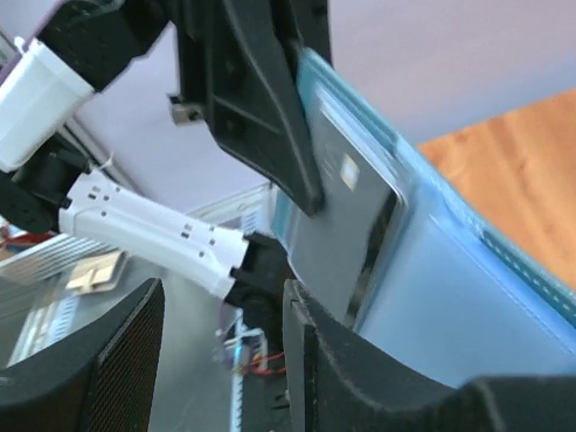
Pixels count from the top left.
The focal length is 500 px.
- Is it the point at (140, 415) or the point at (377, 42) that's farther from the camera?
= point at (377, 42)
- In this picture, how far from the camera is the point at (29, 103) in centimeters? Digits only.
= 38.4
- which is nearer, the point at (516, 176) or the point at (141, 329)
= point at (141, 329)
- How distant is the point at (365, 374) from the point at (141, 329) in centimeters? Digits only.
= 5.3
- Tell me the distance from the viewpoint to the point at (54, 154). [centimeters] Digits only.
= 49.7
- distance camera the point at (365, 374)
[centimeters] Digits only.
= 7.9
- Checking: how far is the point at (377, 42) from the point at (516, 176) in centimeters? Digits only.
= 25.2
